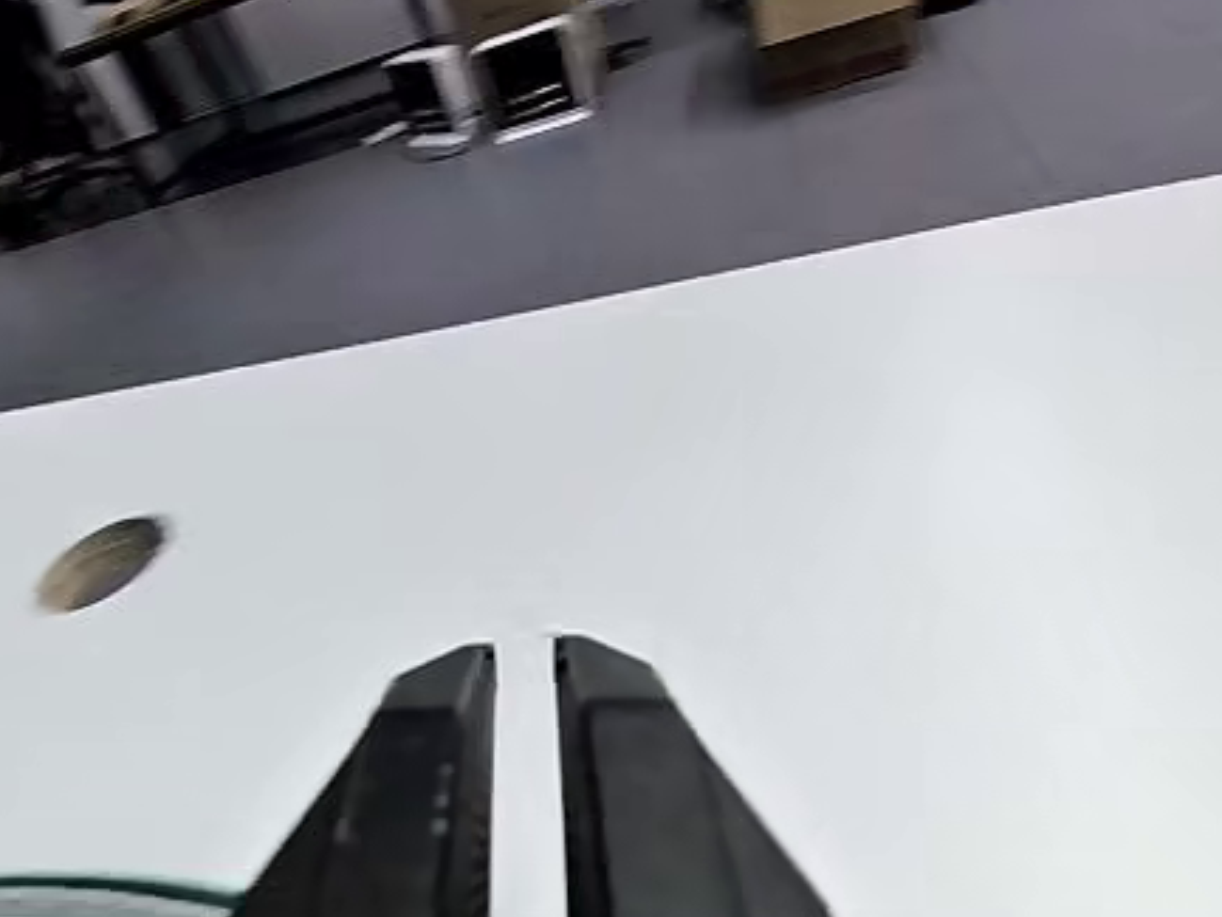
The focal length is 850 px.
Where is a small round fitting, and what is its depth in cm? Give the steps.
Location: (105, 560)
Edges: (36, 597), (167, 532)
Size in the image = √((167 − 36)² + (597 − 532)²) = 146 px
True size ≈ 5.3 cm
Distance = focal length × true size / size in the image = 850 × 5.3 / 146 = 30.9 cm
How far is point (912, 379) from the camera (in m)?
0.267
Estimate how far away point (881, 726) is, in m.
0.187
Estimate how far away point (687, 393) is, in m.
0.297
